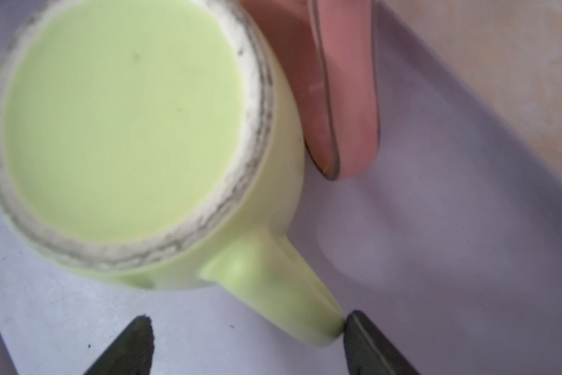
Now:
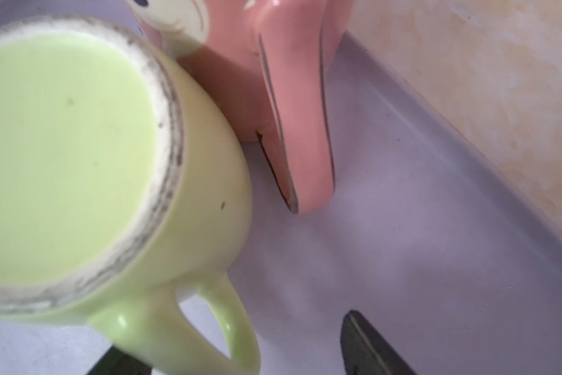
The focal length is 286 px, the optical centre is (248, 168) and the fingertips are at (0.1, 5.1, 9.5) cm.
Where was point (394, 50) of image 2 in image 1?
[424, 17]
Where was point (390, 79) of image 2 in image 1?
[421, 47]
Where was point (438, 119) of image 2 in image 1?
[468, 89]
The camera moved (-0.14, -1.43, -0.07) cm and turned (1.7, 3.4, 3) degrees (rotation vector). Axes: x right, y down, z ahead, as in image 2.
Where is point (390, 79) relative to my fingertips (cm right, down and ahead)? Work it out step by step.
In image 1: (421, 47)
Lens distortion: small
With the camera's turn undone = (421, 47) rotated by (-1.7, -3.4, -3) degrees = (391, 53)
Shift in y = 53 - 79 = -26 px
Pixels from centre = 53 - 168 = -115 px
Depth = (focal length × move down - pixels from centre × move ahead) / shift = (286 × (-1.43) - (-115) × (-0.07)) / (-26) = (-408.98 - 8.05) / (-26) = -417.03 / (-26) = 16.0 cm
Right of the camera ≈ 8.0 cm
Down from the camera ≈ -4.6 cm
From the fingertips = (right, down, depth) - fingertips = (8.0, -4.6, 16.0) - (0.1, 5.1, 9.5) = (7.9, -9.7, 6.5) cm
If I closed now, would that point be between the fingertips? no
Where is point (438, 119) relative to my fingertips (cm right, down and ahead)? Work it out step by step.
In image 1: (468, 89)
Lens distortion: small
With the camera's turn undone = (468, 89) rotated by (-1.7, -3.4, -3) degrees = (437, 91)
Shift in y = 91 - 119 = -28 px
Pixels from centre = 91 - 168 = -77 px
Depth = (focal length × move down - pixels from centre × move ahead) / shift = (286 × (-1.43) - (-77) × (-0.07)) / (-28) = (-408.98 - 5.39) / (-28) = -414.37 / (-28) = 14.8 cm
Right of the camera ≈ 9.9 cm
Down from the camera ≈ -2.4 cm
From the fingertips = (right, down, depth) - fingertips = (9.9, -2.4, 14.8) - (0.1, 5.1, 9.5) = (9.8, -7.5, 5.3) cm
If I closed now, would that point be between the fingertips? no
